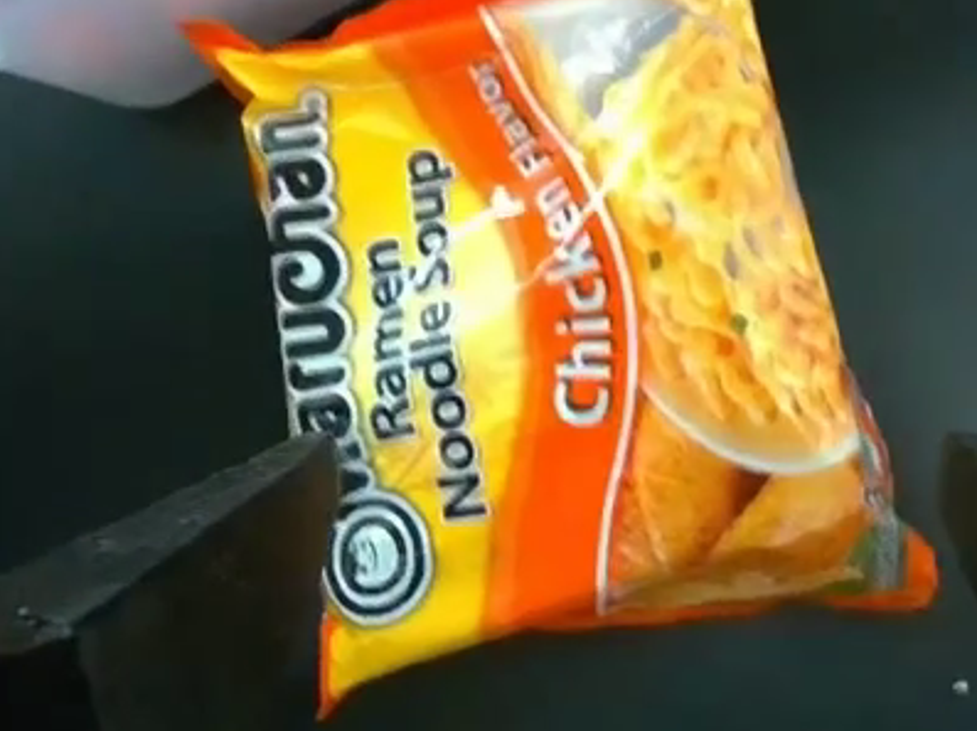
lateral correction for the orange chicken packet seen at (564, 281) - Left
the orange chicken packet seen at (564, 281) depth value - 14.3 cm
